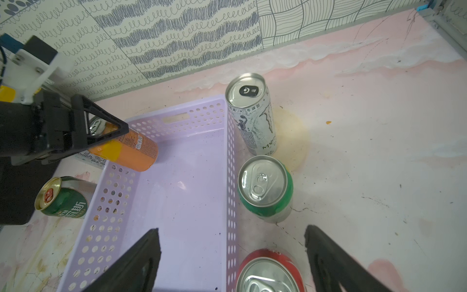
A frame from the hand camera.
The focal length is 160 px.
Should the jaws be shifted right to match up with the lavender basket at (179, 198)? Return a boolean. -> False
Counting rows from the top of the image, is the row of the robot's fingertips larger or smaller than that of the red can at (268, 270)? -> Smaller.
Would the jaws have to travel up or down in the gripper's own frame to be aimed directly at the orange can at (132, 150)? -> Down.
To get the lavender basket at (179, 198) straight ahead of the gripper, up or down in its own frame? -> Down.
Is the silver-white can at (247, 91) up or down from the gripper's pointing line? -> Up.
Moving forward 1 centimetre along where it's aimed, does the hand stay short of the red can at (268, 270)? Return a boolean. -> True
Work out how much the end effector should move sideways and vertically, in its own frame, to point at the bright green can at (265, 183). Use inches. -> 1.4 inches right; 1.2 inches down.
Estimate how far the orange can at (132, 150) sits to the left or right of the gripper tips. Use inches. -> 7.2 inches left.
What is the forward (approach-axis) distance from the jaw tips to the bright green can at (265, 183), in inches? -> 3.2 inches.
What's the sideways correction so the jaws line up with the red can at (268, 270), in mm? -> 32 millimetres right.
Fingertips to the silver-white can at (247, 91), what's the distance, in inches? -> 6.2 inches.
